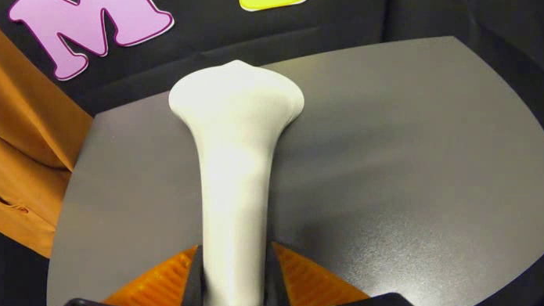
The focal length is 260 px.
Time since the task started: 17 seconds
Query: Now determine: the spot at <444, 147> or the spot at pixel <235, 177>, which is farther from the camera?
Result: spot at <444, 147>
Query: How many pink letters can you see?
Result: I can see one pink letter.
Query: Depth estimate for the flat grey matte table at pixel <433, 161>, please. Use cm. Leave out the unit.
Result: 17.0
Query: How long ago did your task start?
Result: 17 seconds ago
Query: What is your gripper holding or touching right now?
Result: A long white object with a wide end
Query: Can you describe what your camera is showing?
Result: A long white object with a flared end extends from between orange and black gripper fingers over a grey surface, with black material, an orange cloth and a pink letter M around it.
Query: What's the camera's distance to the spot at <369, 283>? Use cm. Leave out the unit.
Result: 13.3
